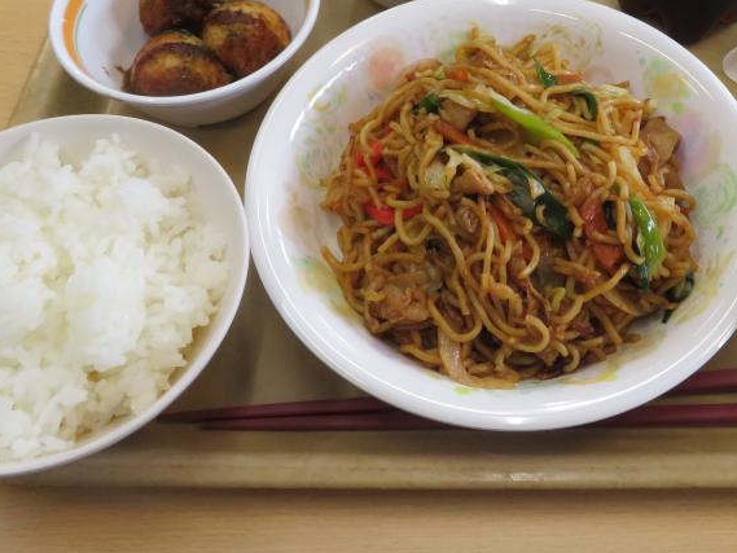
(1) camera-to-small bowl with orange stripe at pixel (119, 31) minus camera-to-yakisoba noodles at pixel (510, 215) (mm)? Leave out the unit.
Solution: 72
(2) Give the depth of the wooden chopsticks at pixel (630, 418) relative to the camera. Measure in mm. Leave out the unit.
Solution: 334
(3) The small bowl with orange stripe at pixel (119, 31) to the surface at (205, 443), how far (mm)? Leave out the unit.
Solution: 190
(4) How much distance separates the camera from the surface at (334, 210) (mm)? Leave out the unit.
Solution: 380
